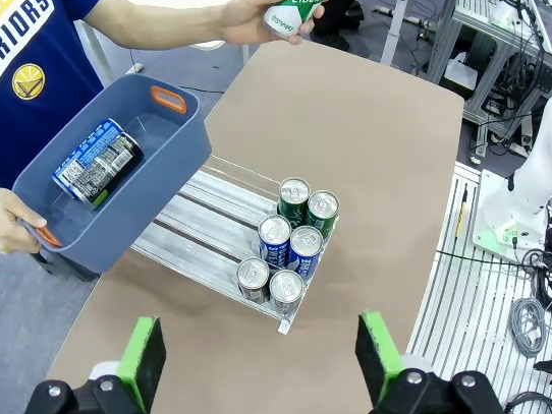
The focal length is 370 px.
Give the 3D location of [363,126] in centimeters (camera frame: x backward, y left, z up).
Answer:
(-85.0, -21.0, 19.2)

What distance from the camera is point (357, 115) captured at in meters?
0.87

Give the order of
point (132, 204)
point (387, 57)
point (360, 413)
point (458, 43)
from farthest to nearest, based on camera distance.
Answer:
1. point (458, 43)
2. point (387, 57)
3. point (360, 413)
4. point (132, 204)

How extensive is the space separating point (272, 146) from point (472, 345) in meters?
0.67

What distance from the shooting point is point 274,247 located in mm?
568

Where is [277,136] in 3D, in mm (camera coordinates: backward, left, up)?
(-832, -4, 161)

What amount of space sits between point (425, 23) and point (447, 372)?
2.60 m

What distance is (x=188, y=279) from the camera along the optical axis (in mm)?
677

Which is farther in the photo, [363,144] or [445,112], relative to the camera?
[445,112]

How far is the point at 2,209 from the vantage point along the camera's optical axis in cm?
40.6

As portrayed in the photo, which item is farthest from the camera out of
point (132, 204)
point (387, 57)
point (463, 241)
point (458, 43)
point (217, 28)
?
point (458, 43)

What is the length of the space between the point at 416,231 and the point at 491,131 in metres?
1.71

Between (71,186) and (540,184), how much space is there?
914mm

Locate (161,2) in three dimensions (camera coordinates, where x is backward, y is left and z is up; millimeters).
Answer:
(-1120, 401, 730)

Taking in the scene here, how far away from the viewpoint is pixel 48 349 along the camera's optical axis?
4.554ft

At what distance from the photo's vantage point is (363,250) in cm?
70.8

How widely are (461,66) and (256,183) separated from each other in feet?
5.97

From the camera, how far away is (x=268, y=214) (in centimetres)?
73.3

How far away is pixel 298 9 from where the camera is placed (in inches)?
16.92

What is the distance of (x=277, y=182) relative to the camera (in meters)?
0.78

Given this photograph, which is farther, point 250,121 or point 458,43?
point 458,43

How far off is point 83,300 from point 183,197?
3.726ft
